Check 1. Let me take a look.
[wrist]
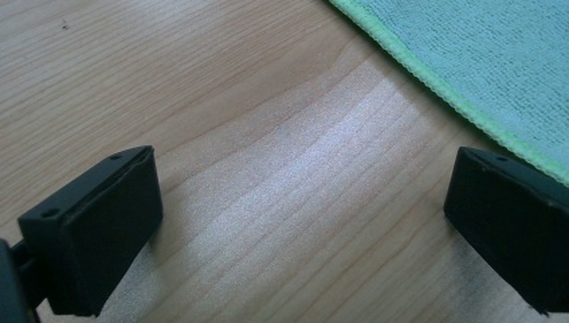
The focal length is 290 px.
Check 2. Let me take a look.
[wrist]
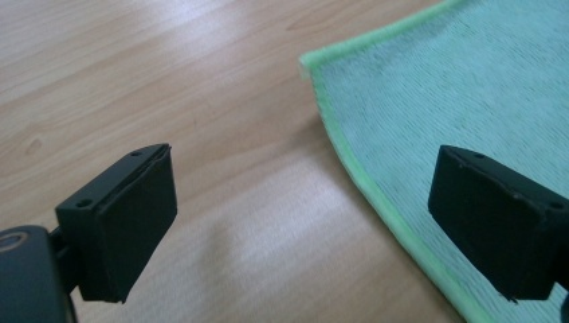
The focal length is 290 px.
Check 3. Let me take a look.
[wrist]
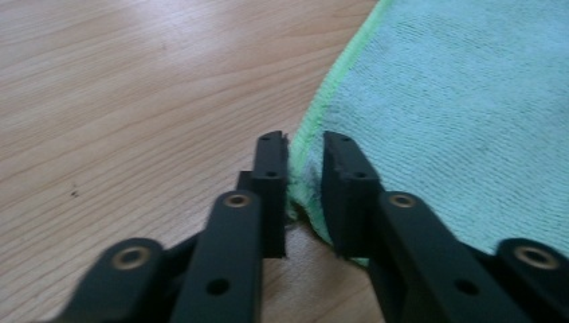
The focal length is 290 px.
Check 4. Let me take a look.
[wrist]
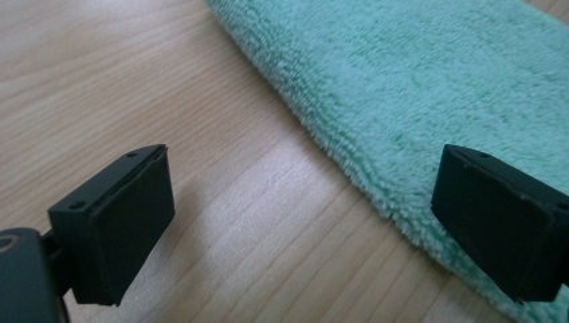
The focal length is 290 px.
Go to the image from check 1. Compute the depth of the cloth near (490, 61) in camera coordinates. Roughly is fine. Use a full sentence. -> Measured from the camera, the cloth near (490, 61) is 122 mm away.
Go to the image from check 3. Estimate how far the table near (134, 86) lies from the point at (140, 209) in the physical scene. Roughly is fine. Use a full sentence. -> Taking depth into account, the point at (140, 209) and the table near (134, 86) are 60 mm apart.
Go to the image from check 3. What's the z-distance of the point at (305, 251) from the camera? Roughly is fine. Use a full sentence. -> Along the camera's viewing axis, the point at (305, 251) is 101 mm out.
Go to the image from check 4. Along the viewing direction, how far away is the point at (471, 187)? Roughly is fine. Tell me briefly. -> The depth at the point at (471, 187) is 76 mm.
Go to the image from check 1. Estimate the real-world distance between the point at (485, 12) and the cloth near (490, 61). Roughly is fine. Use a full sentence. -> The actual distance between the point at (485, 12) and the cloth near (490, 61) is close to 28 mm.
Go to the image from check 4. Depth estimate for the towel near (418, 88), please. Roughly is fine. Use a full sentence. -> The towel near (418, 88) appears at a camera distance of 116 mm.
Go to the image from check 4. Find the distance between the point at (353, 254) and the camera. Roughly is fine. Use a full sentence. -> In camera coordinates, the point at (353, 254) has a depth of 100 mm.
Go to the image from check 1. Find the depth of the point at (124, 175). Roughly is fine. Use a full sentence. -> From where the picture was taken, the point at (124, 175) is about 68 mm away.
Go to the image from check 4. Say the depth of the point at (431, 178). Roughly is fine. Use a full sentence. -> The point at (431, 178) lies at roughly 97 mm from the camera.
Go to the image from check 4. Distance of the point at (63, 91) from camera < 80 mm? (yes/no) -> no
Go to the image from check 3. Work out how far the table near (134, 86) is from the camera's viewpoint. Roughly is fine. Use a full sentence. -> Looking through the camera, the table near (134, 86) is about 132 mm away.
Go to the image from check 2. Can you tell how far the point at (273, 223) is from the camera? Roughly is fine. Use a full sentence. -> The estimated depth of the point at (273, 223) from the camera is 128 mm.
